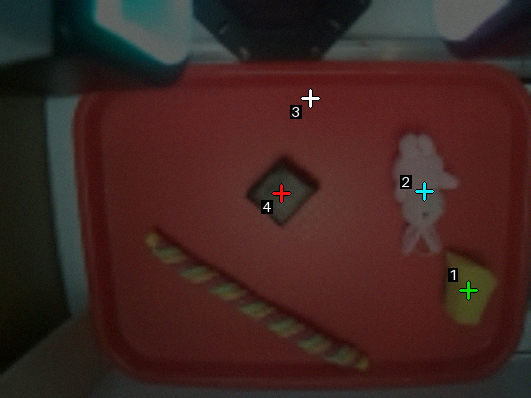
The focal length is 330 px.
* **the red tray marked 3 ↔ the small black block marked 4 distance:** 8.7 centimetres
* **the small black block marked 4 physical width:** 4.7 centimetres
